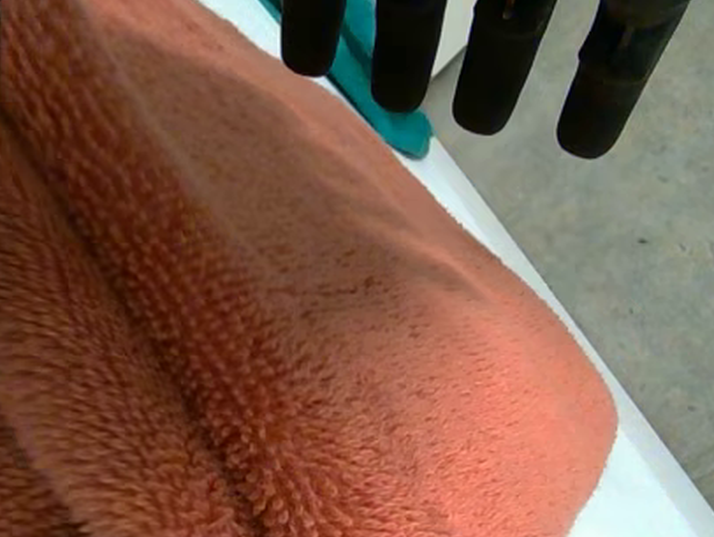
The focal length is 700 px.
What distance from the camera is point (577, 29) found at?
0.848 meters

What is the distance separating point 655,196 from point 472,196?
17.9 centimetres

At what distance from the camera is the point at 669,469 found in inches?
22.50

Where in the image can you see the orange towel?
(312,435)

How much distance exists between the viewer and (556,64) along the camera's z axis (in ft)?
2.791

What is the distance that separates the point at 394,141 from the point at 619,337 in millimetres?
320

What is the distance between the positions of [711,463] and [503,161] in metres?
0.398

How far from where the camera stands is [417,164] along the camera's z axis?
60.3 cm

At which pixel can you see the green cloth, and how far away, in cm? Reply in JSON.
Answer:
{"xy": [403, 132], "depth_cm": 56.2}

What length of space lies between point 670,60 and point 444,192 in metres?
0.332

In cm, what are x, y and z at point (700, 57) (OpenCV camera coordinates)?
(34.4, -21.1, 75.0)

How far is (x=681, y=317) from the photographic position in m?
0.678

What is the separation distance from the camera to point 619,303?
2.350ft

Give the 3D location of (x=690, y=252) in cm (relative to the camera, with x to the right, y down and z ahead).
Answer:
(31.5, -1.4, 69.3)

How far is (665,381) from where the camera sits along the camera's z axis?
0.668 m

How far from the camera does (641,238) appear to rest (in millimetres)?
725
